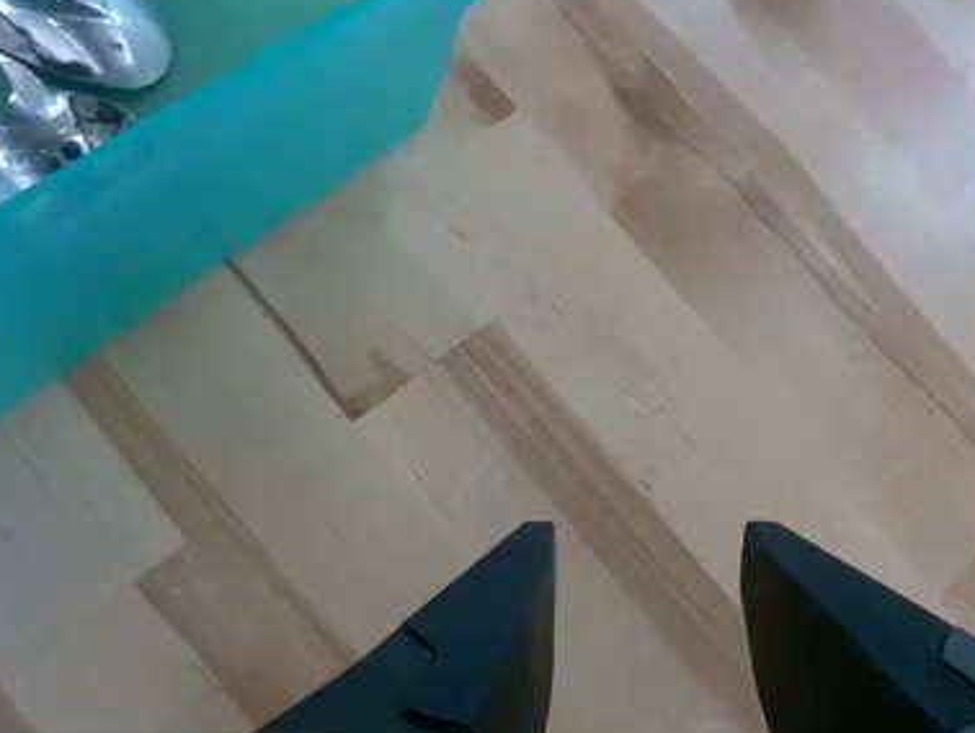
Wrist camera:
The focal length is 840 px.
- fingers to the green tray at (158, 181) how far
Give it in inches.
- 4.5 inches
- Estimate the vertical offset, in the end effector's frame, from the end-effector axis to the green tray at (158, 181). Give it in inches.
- 1.8 inches up
